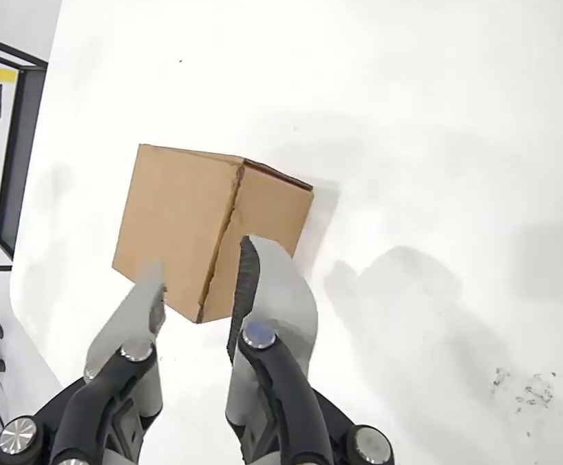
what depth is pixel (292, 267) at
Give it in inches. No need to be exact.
Roughly 4in.
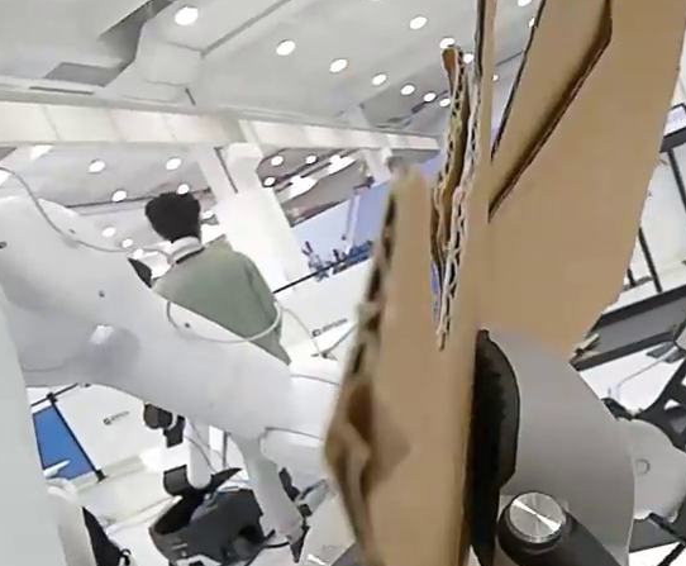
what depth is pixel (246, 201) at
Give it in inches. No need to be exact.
Roughly 235in.
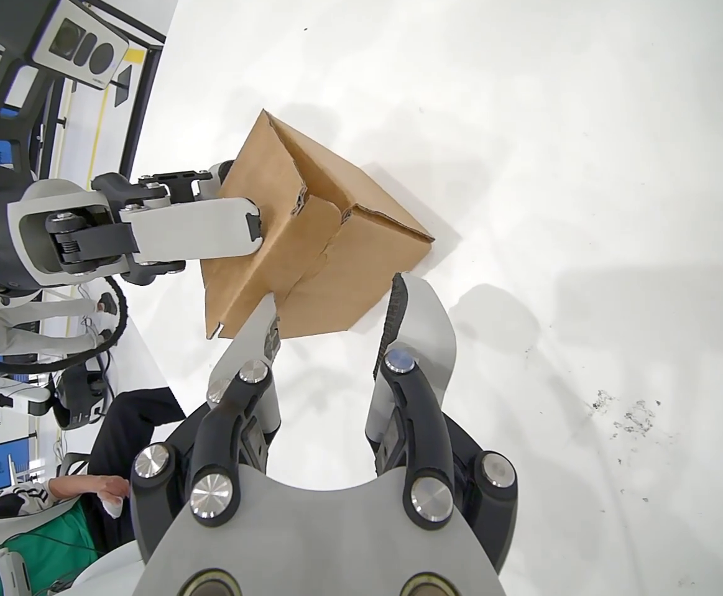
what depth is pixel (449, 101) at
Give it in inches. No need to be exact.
Roughly 6in.
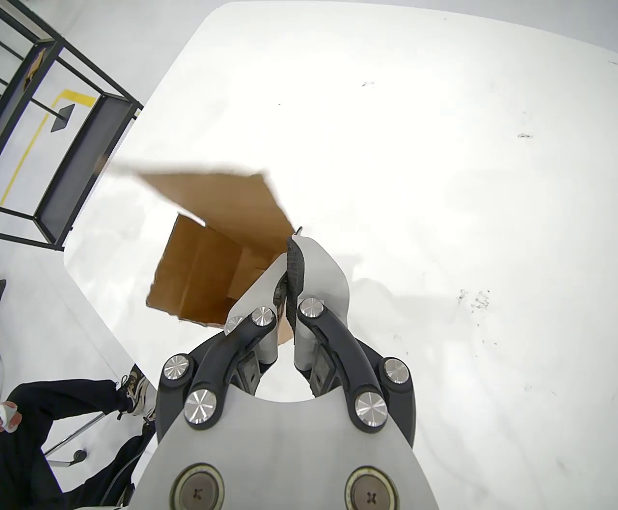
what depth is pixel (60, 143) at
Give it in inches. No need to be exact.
Roughly 74in.
